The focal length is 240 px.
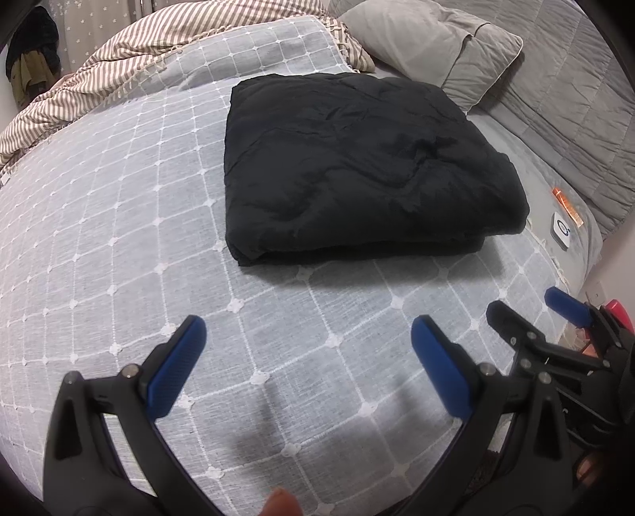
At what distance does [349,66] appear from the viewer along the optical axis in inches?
21.88

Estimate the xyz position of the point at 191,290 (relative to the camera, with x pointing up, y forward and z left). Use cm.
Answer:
(-3.9, 22.9, 12.0)

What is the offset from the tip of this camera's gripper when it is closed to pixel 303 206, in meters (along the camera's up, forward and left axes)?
(0.074, 0.074, 0.004)

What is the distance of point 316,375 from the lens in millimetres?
202

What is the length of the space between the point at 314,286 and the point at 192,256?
0.449 feet

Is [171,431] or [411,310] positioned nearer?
[171,431]

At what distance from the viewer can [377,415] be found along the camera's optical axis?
185 millimetres

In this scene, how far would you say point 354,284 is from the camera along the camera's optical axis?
0.827ft

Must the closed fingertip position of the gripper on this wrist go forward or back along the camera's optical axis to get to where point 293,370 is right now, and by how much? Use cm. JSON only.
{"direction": "forward", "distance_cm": 7.2}

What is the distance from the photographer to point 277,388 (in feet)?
0.626

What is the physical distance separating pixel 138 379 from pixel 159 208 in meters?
0.281

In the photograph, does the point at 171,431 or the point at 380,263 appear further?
the point at 380,263

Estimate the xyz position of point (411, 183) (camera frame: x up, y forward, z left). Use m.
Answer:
(0.061, 0.195, -0.090)

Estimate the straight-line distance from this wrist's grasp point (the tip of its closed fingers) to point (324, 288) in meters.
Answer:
0.116

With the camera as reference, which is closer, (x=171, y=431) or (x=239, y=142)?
(x=171, y=431)

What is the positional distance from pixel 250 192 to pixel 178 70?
0.585 metres

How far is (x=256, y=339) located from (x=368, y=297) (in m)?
0.119

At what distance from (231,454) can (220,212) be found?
0.263 meters

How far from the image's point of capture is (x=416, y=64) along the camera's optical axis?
521 millimetres

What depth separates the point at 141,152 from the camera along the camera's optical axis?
355 mm

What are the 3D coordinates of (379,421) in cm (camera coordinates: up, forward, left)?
(-15.7, 18.1, -6.6)

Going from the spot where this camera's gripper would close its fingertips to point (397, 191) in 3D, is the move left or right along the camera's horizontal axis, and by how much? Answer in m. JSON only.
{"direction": "right", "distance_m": 0.075}

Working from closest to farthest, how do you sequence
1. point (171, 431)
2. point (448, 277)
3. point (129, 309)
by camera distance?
point (171, 431) < point (129, 309) < point (448, 277)

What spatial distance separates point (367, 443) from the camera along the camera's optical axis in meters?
0.169

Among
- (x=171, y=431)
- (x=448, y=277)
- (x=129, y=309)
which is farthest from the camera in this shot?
(x=448, y=277)

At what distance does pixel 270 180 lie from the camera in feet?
0.700

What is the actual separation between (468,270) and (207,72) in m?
0.735
